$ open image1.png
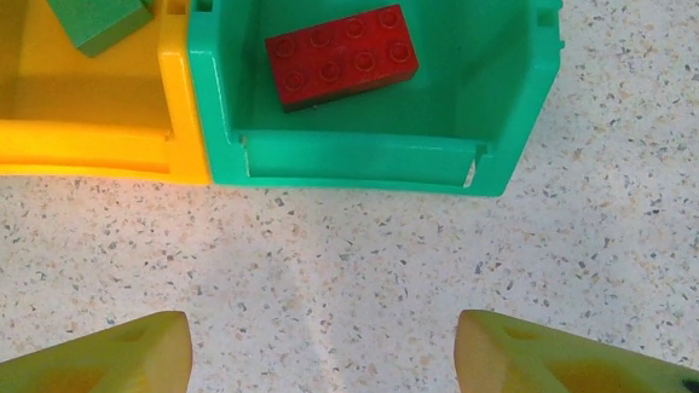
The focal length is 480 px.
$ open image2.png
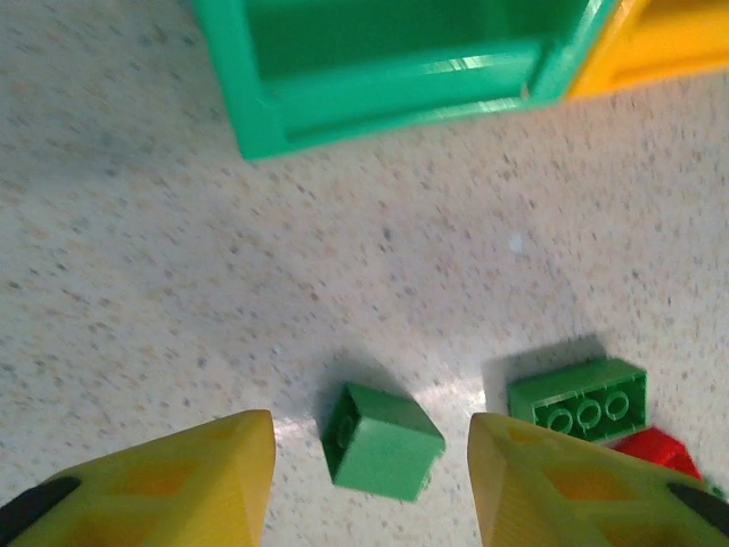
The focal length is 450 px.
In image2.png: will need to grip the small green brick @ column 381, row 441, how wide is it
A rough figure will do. Approx. 5 cm
